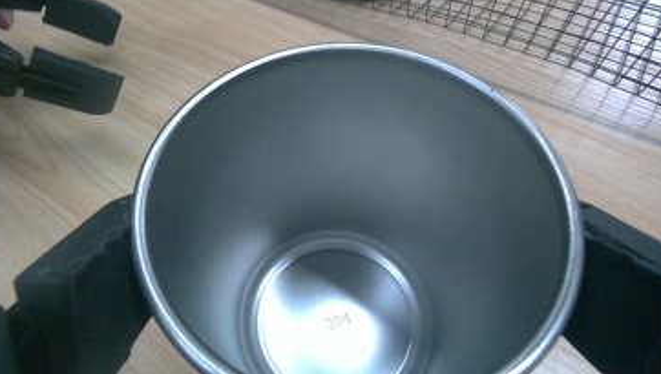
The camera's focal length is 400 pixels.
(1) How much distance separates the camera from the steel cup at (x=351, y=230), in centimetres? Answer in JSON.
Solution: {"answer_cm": 12.4}
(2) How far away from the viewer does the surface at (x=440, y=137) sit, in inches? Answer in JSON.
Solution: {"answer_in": 3.9}
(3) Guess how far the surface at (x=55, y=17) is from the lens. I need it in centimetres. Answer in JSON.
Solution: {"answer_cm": 22.8}
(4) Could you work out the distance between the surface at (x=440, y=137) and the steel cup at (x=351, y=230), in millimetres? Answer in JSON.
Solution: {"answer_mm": 42}
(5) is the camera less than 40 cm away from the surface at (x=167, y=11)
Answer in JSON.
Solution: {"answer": true}
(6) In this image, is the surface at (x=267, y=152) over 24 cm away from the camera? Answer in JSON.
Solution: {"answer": false}
